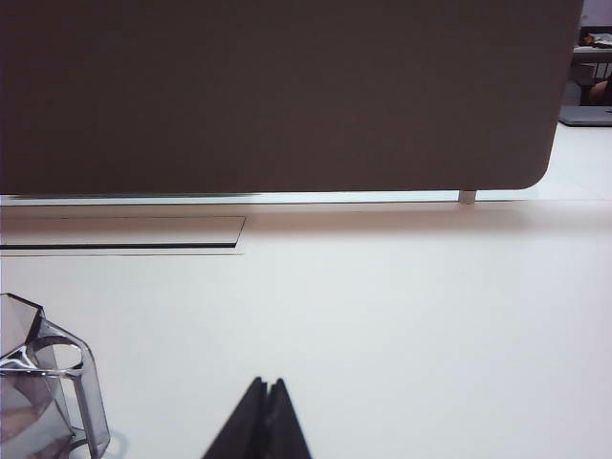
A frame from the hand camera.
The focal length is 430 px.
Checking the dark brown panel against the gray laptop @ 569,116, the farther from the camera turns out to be the gray laptop.
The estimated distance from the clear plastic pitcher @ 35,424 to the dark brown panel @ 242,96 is 0.44 m.
